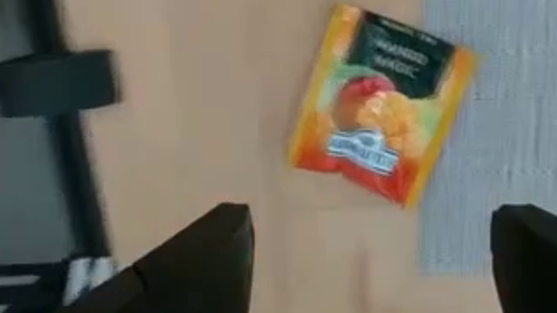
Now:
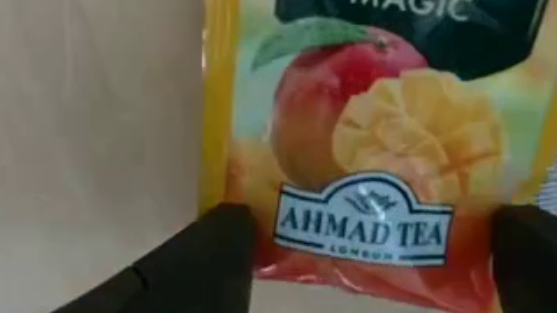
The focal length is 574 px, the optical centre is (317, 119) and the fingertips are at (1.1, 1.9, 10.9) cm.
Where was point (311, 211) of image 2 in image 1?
[343, 140]
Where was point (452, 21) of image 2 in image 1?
[409, 76]
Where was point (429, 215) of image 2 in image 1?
[388, 153]
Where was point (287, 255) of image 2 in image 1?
[330, 159]
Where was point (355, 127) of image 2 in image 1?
[366, 109]
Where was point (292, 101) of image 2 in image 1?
[344, 95]
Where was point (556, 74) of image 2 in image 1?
[444, 105]
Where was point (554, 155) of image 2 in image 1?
[438, 137]
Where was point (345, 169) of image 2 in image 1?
[361, 125]
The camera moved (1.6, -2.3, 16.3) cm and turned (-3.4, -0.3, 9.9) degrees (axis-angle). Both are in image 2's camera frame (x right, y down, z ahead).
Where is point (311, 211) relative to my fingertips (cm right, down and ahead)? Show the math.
Match in image 1: (343, 140)
Lens distortion: small
Without the rotation = (343, 140) rotated by (3.4, 0.3, -9.9) degrees = (346, 101)
Disparity in y = 101 − 211 = -110 px
Pixels from centre = 101 − 119 = -18 px
Depth = (focal length × move down − pixels from centre × move ahead) / disparity = (574 × (-2.3) − (-18) × 16.3) / (-110) = (-1320.2 − (-293.4)) / (-110) = -1026.8 / (-110) = 9.3 cm
Right of the camera = (x − centre x) × depth / focal length = (311 − 317) × 9.3 / 574 = -0.1 cm
Down from the camera = (y − centre y) × depth / focal length = (211 − 119) × 9.3 / 574 = 1.5 cm
Offset = (right, down, depth) − fingertips = (-0.1, 1.5, 9.3) − (1.1, 1.9, 10.9) = (-1.2, -0.4, -1.6) cm
Would the fingertips close on that exact spot? yes
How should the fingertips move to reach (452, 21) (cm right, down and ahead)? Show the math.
Match in image 1: (409, 76)
Lens distortion: small
Without the rotation = (409, 76) rotated by (3.4, 0.3, -9.9) degrees = (401, 26)
Disparity in x = 401 − 452 = -51 px
Pixels from centre = 401 − 317 = 84 px
Depth = (focal length × move right − pixels from centre × move ahead) / disparity = (574 × 1.6 − 84 × 16.3) / (-51) = (918.4 − 1369.2) / (-51) = -450.8 / (-51) = 8.8 cm
Right of the camera = (x − centre x) × depth / focal length = (452 − 317) × 8.8 / 574 = 2.1 cm
Down from the camera = (y − centre y) × depth / focal length = (21 − 119) × 8.8 / 574 = -1.5 cm
Offset = (right, down, depth) − fingertips = (2.1, -1.5, 8.8) − (1.1, 1.9, 10.9) = (1.0, -3.4, -2.1) cm
Would the fingertips close on that exact spot? no
